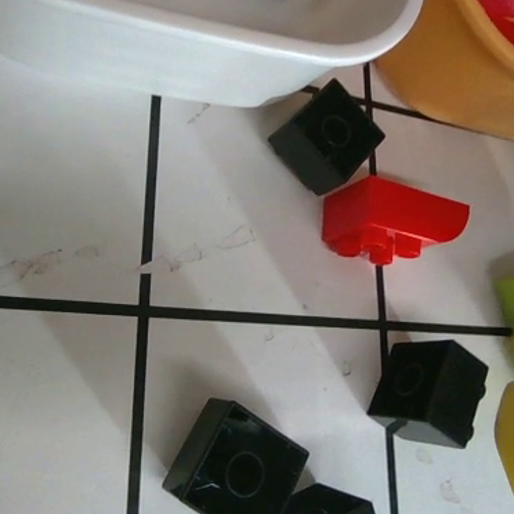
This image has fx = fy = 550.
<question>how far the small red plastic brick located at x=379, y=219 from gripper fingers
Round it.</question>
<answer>~12 cm</answer>
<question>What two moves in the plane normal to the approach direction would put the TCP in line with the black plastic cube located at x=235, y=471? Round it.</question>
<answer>0 cm to the right, 7 cm down</answer>
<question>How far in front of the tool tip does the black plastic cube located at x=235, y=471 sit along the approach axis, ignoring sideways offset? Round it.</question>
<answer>~4 cm</answer>
